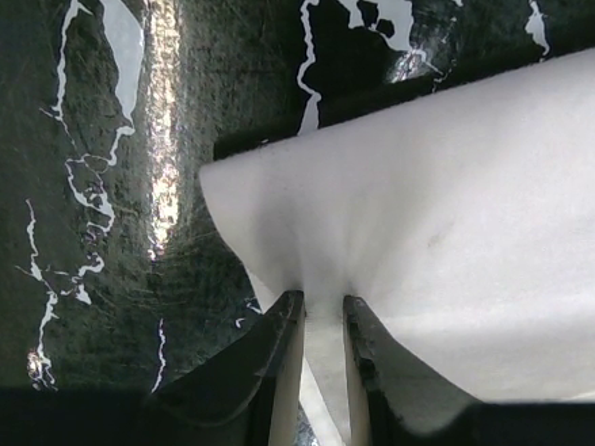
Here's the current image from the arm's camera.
### Which of these is closer to the viewer: the spot at (437, 61) or the spot at (503, 420)?
The spot at (503, 420)

### Does the camera see the spot at (412, 77) from a shorter distance than the spot at (201, 339)? Yes or no?
Yes

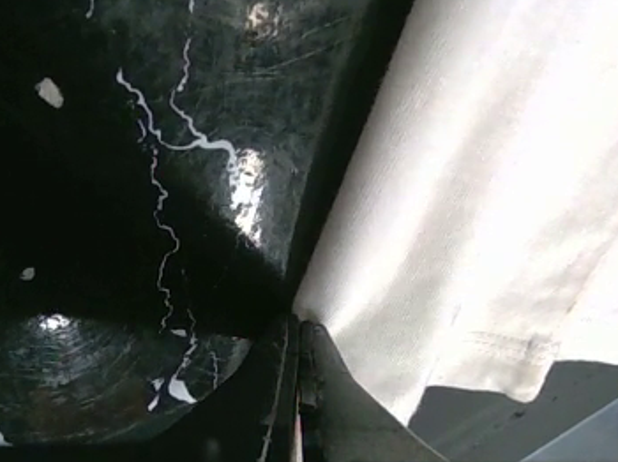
### Which of these is closer to the viewer: the spot at (373, 261) or the spot at (46, 321)?
The spot at (46, 321)

### Does the camera see the spot at (602, 207) from a shorter distance than the spot at (113, 117)? Yes or no?
No

